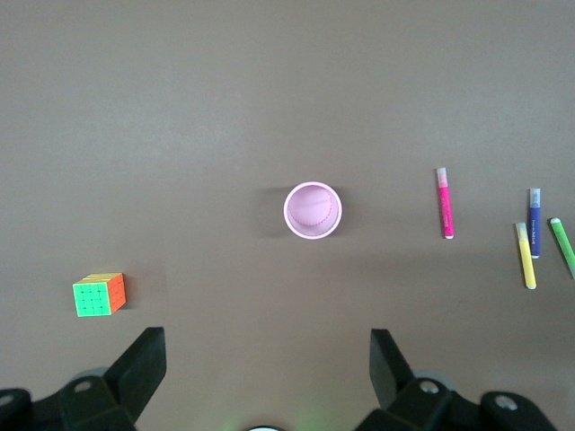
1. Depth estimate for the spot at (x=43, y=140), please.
roughly 0.621 metres
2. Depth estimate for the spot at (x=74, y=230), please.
roughly 0.645 metres
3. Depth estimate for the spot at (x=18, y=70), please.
roughly 0.604 metres
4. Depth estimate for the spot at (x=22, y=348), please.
roughly 0.679 metres
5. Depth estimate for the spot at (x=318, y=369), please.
roughly 0.687 metres
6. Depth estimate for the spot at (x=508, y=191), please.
roughly 0.638 metres
